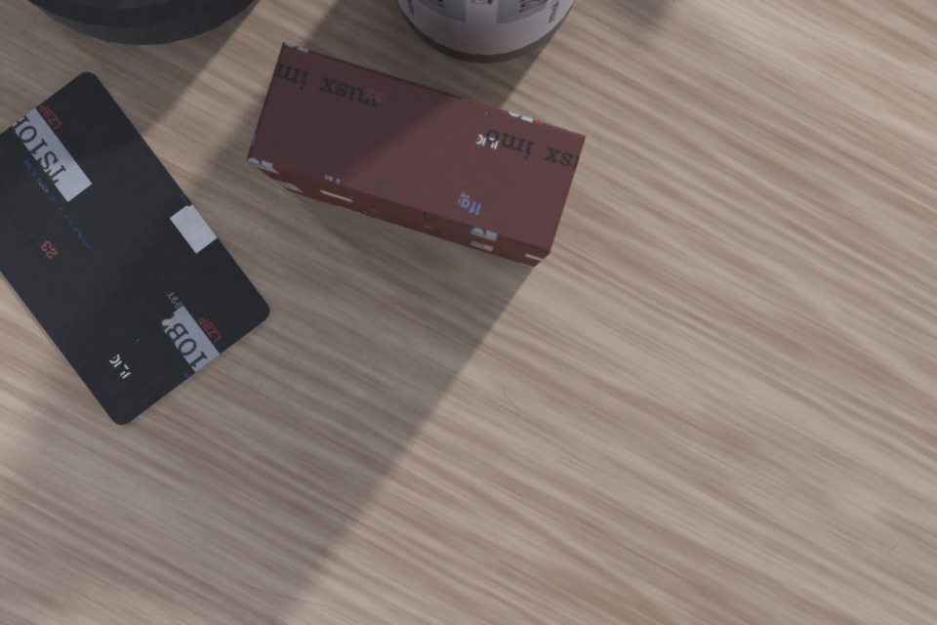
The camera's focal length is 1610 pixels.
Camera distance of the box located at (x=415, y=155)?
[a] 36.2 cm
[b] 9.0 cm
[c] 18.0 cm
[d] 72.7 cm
a
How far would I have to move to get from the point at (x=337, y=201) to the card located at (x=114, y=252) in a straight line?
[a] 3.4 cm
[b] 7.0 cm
b
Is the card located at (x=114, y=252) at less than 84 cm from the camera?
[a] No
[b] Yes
b
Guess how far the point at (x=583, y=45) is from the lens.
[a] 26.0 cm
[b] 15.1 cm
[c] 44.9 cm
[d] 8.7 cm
c
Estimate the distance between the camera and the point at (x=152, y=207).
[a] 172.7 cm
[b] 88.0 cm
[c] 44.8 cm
c
